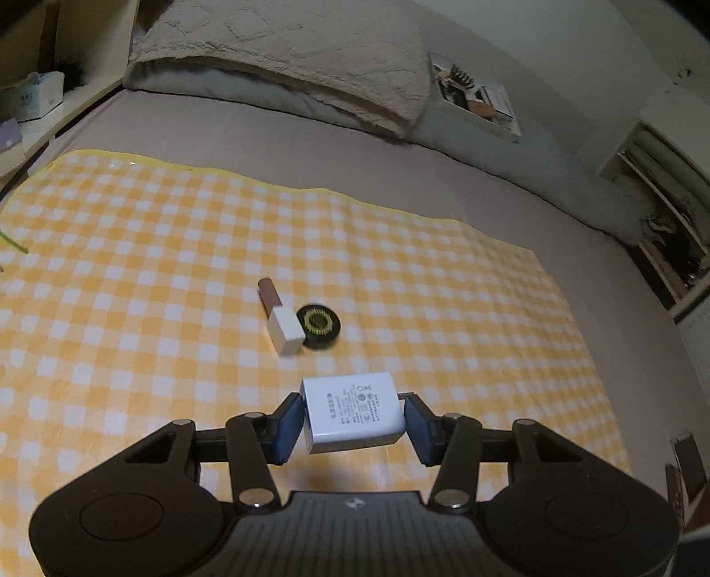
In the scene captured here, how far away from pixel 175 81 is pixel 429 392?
0.81 meters

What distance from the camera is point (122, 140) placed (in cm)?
39.2

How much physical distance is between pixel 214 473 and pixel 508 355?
40.8cm

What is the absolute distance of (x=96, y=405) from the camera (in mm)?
207

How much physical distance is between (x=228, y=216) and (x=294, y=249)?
10.2 cm

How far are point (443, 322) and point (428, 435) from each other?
13.75 inches

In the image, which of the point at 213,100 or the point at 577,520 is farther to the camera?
the point at 213,100

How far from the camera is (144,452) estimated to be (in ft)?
0.24

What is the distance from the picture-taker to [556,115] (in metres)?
1.02

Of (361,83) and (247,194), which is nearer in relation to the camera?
(247,194)

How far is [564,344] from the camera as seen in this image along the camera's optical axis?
0.53 meters

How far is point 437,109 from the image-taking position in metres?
0.76

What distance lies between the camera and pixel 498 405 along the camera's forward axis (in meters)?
0.38

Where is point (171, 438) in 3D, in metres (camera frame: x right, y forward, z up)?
(-0.054, 0.084, -0.034)

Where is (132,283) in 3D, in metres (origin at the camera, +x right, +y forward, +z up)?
(-0.230, 0.287, 0.041)

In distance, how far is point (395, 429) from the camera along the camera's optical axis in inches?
5.40

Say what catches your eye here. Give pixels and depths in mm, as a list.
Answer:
- black round tin (318,326): 343 mm
- yellow checked cloth (132,289): 284 mm
- pillow (289,66): 559 mm
- white-capped brown tube (278,321): 315 mm
- white charger plug (352,415): 139 mm

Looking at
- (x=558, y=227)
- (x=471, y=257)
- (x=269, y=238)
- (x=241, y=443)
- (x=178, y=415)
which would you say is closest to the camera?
(x=241, y=443)
